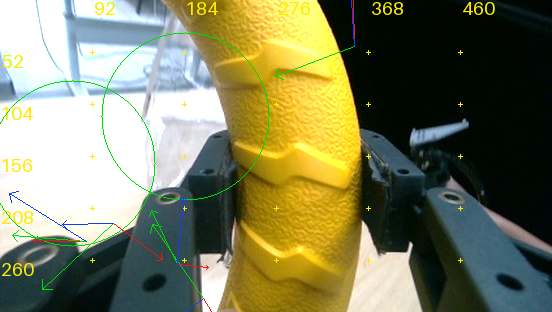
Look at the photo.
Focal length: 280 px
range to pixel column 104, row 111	47.5 cm.
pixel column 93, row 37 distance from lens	157.2 cm.
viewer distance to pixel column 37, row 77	159.1 cm.
